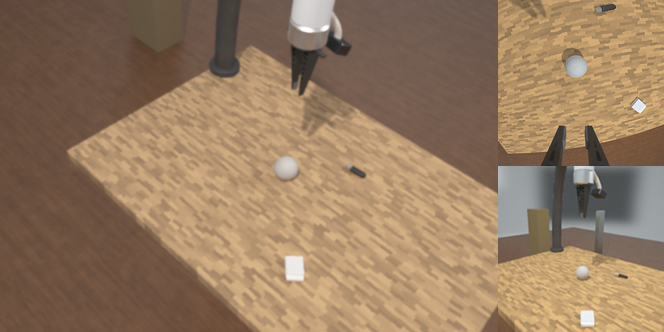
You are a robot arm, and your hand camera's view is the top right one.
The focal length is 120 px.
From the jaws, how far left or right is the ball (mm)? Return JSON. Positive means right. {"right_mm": 1}
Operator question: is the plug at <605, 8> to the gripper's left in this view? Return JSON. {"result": false}
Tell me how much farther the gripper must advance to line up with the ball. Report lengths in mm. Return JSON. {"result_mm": 202}
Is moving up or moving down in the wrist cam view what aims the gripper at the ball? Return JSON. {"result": "up"}
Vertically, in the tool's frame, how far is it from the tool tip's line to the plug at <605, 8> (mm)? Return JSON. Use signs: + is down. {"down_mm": -162}
